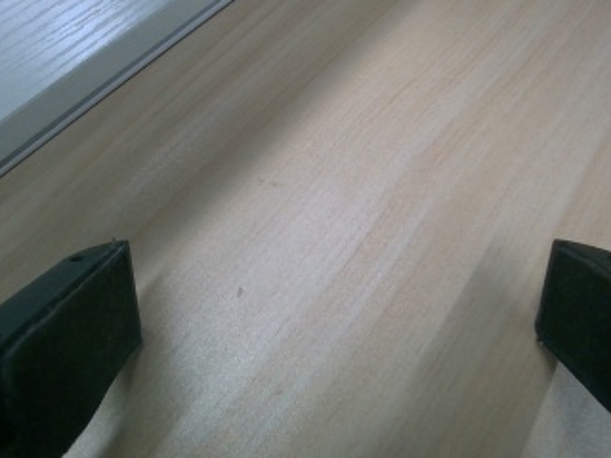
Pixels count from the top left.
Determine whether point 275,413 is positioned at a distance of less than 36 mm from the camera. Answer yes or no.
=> No.
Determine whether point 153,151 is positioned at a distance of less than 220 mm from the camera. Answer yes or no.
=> Yes.
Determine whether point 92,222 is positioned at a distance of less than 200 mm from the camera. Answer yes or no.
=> Yes.
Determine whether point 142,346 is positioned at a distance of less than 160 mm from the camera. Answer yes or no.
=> Yes.
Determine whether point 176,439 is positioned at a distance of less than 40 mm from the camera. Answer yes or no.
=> No.
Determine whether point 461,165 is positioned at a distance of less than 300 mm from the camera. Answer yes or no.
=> Yes.
